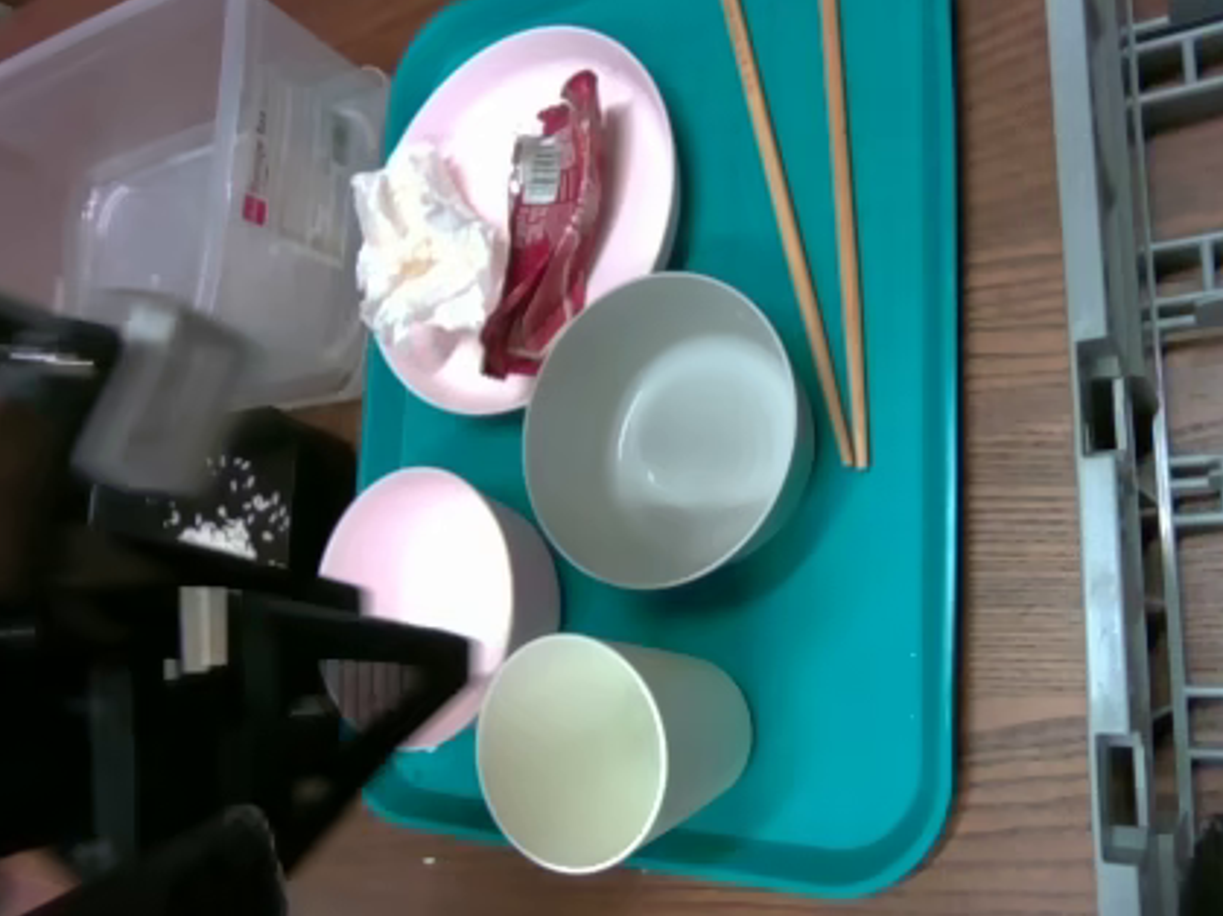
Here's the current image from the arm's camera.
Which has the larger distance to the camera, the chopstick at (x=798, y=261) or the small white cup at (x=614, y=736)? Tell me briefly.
That would be the chopstick.

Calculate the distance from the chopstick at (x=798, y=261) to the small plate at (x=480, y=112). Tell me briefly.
About 7.8 inches.

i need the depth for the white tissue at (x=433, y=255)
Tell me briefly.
Close to 17.3 inches.

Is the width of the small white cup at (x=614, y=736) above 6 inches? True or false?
False

